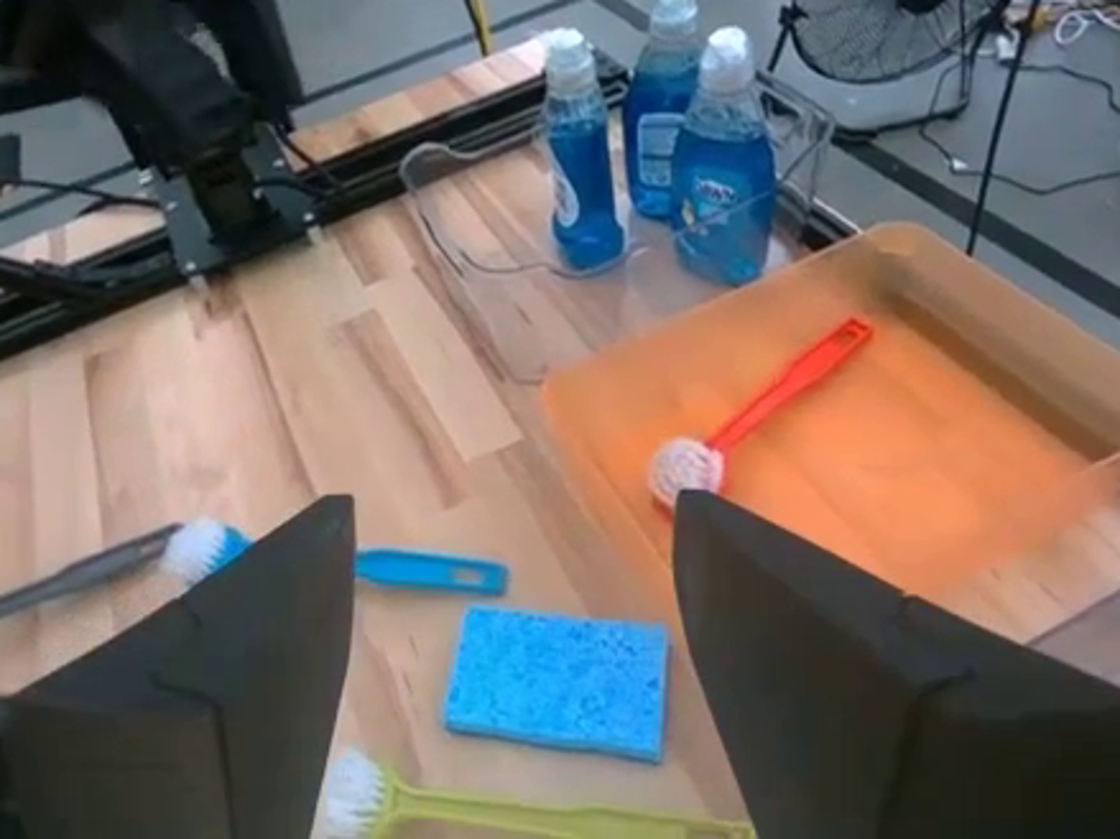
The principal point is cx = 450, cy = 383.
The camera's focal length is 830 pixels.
Where would the blue sponge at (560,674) be in the camera's coordinate system (x forward, y left, z up)? Give x, y, z in inches.
Answer:
(15.8, -2.3, -5.5)
